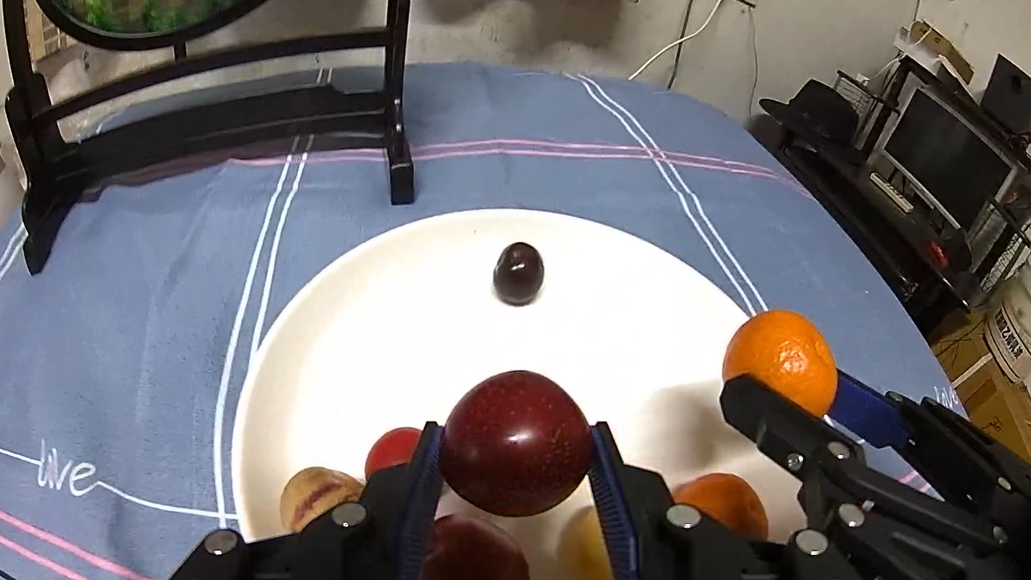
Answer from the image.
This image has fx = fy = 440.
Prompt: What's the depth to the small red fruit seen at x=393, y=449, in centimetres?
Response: Approximately 14.8 centimetres

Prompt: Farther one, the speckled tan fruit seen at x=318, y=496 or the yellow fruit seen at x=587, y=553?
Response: The yellow fruit

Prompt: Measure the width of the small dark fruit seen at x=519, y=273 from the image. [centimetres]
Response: Approximately 2.6 centimetres

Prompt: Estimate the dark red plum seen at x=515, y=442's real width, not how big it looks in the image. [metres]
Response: Approximately 0.037 metres

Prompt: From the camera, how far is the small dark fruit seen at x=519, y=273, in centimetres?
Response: Approximately 22.2 centimetres

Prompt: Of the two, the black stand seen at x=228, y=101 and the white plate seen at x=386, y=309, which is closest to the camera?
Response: The white plate

